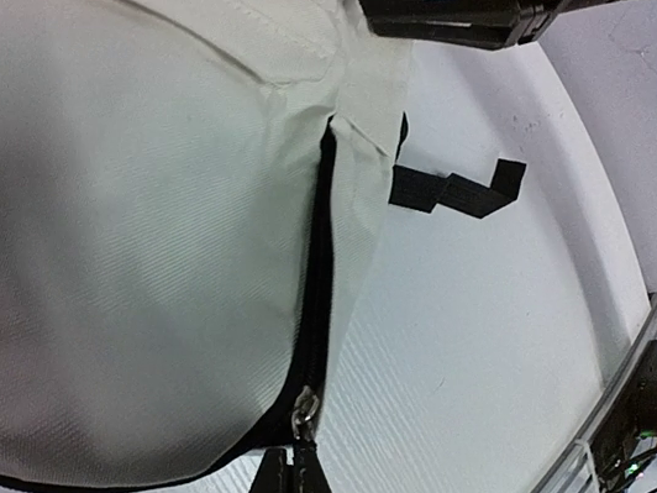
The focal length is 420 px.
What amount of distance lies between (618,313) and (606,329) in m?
0.037

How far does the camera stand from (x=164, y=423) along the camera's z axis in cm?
17.2

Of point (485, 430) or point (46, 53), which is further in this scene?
point (485, 430)

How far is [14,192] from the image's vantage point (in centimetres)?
15.4

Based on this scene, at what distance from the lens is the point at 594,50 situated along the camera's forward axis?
41.7 centimetres

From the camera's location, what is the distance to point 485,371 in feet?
0.962

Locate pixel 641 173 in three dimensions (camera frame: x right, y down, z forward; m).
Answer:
(0.403, -0.092, 0.433)

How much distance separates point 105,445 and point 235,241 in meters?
0.114

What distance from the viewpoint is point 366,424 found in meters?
0.242

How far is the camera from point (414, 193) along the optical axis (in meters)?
0.288

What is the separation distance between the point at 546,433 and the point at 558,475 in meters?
0.046

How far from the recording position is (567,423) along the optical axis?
330mm

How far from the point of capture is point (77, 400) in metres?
0.152

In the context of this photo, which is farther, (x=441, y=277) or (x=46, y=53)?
(x=441, y=277)

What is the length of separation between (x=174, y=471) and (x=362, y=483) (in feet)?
0.391

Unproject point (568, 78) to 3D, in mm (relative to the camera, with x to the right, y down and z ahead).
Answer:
(315, -215, 458)

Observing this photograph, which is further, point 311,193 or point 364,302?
point 364,302
